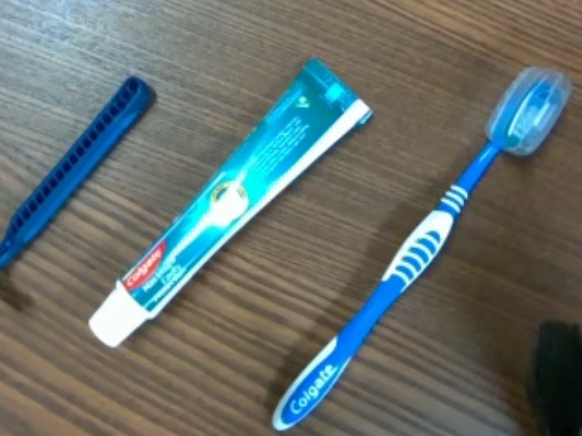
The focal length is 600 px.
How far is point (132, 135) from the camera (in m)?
0.260
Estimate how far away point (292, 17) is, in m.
0.258
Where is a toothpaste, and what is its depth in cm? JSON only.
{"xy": [320, 108], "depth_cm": 25.0}
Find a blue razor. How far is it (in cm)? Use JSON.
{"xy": [130, 100], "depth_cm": 25.1}
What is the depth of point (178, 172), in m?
0.260
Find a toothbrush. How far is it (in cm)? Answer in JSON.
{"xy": [533, 100], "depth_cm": 23.7}
